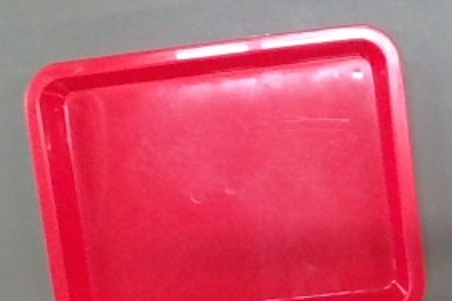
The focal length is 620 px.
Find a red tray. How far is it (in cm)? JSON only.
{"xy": [228, 186], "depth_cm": 57.2}
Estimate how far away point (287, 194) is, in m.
0.571
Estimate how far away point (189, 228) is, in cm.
57.6
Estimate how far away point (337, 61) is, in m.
0.560
